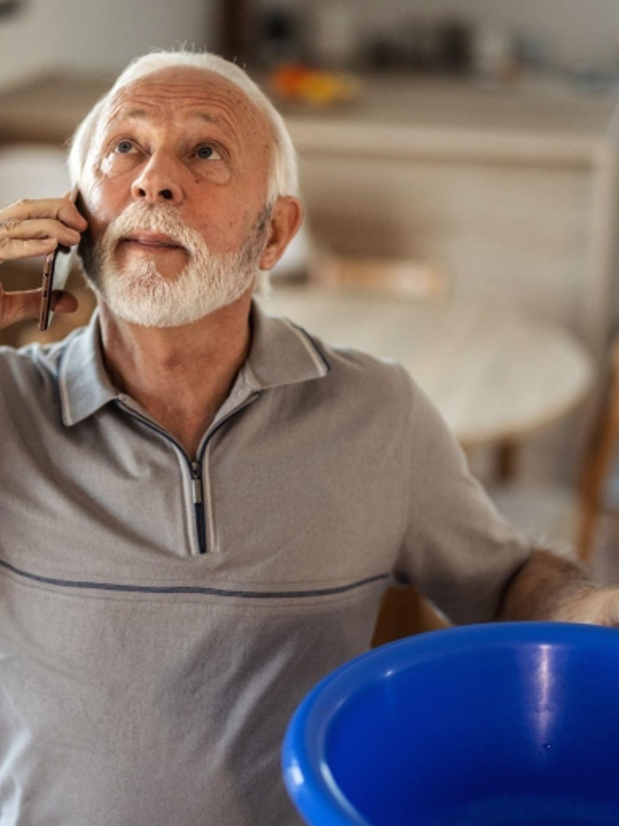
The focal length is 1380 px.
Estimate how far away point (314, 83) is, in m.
4.270
